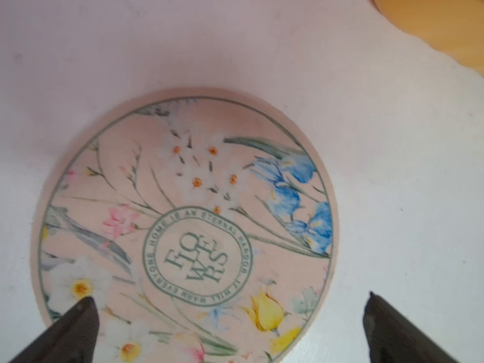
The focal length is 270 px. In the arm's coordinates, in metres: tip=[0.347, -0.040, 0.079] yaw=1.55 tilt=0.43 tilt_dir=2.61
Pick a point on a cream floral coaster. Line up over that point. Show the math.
Cream floral coaster: at (183, 241)
Where the gripper would land: (202, 243)
Error right in the image ≈ -0.011 m
Error up in the image ≈ 0.002 m
Image right, in the arm's axes = (cos(yaw), sin(yaw)) = (cos(1.55), sin(1.55)) = (0.021, 1.000)
Image up, in the arm's axes = (-sin(yaw), cos(yaw)) = (-1.000, 0.021)
Move = error right * image right + error up * image up = -0.011 * (0.021, 1.000) + 0.002 * (-1.000, 0.021) = (-0.002, -0.011) m
Target = tip + move = (0.347, -0.040) + (-0.002, -0.011) = (0.345, -0.051) m
Distance to move = sqrt((-0.002)^2 + (-0.011)^2) = 0.011 m
Lined up already (within 0.02 m)? 0.011 < 0.02, so yes
